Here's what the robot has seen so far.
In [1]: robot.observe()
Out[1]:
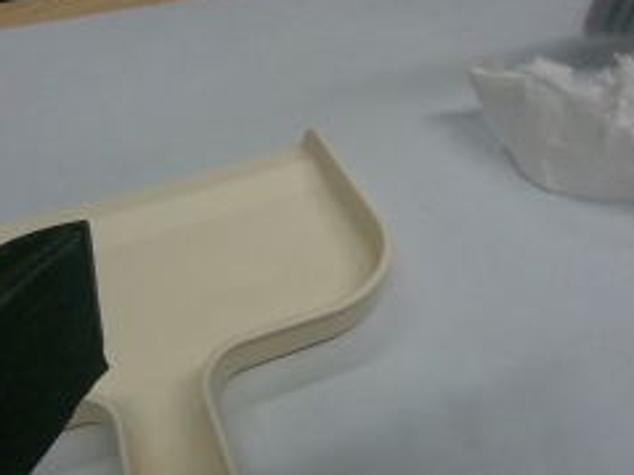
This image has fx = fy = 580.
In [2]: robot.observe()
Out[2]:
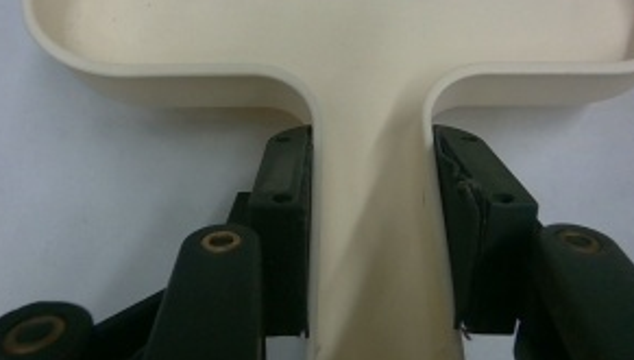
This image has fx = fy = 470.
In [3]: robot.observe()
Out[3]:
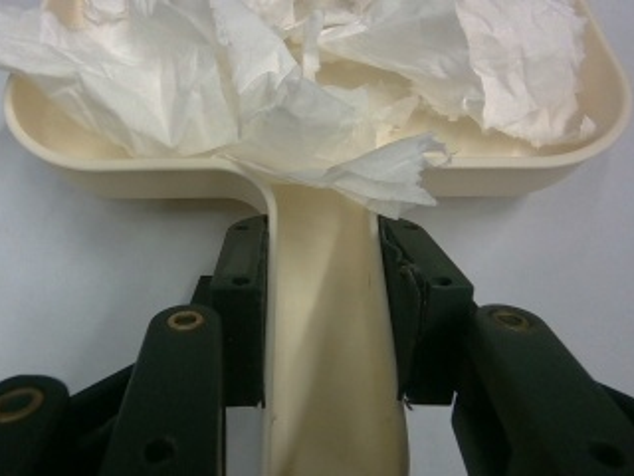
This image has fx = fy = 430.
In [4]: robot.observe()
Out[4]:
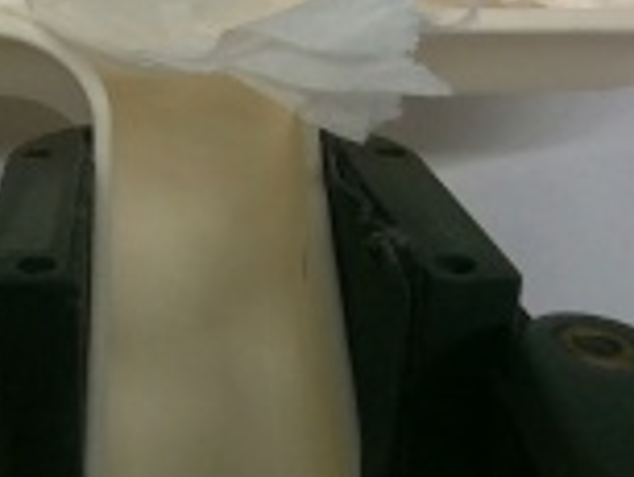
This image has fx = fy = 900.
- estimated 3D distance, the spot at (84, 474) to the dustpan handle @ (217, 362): 0.021 meters.
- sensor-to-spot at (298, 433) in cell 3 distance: 0.079 meters.
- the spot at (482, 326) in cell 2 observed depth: 0.073 meters.
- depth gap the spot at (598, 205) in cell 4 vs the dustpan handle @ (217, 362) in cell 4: 0.079 meters.
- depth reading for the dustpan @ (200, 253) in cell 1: 0.221 meters.
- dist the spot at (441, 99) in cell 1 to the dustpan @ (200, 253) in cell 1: 0.153 meters.
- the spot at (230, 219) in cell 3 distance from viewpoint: 0.134 meters.
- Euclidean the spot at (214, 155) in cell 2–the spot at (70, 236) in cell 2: 0.048 meters.
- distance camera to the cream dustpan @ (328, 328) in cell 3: 0.091 meters.
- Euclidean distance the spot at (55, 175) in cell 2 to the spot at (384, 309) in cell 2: 0.111 meters.
